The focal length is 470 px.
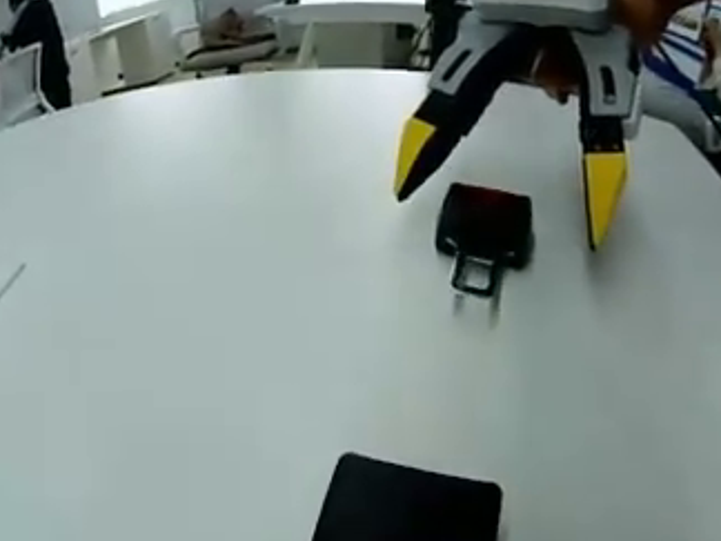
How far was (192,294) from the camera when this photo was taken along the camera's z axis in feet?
0.81

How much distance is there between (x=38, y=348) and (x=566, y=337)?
286 millimetres

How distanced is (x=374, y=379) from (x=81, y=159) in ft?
1.49

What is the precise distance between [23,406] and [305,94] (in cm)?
44.3

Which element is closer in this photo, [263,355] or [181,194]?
[263,355]

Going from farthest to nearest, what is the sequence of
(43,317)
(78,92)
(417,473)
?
(78,92)
(43,317)
(417,473)

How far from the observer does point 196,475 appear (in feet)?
0.53

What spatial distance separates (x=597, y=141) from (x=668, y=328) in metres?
0.11

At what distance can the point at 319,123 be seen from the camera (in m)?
0.44

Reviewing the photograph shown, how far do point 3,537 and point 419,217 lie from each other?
0.943 ft

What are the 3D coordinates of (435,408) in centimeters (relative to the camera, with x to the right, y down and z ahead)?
(3.0, 5.5, 18.1)

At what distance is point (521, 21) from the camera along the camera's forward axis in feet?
0.75

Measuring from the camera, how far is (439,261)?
0.849ft

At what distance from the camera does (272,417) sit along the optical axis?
0.18 m

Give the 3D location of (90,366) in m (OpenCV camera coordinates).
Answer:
(-0.140, 0.040, 0.210)

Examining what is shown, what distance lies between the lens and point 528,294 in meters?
0.23

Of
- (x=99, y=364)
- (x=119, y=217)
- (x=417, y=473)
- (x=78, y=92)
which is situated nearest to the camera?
(x=417, y=473)

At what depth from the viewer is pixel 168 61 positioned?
3.27 metres

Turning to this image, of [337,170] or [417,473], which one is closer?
[417,473]

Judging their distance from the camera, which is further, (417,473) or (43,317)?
(43,317)

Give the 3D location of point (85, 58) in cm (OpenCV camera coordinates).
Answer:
(-214.5, -183.6, 303.3)

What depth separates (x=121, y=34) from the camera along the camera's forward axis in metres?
3.10

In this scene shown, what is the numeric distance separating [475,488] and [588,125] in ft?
0.61
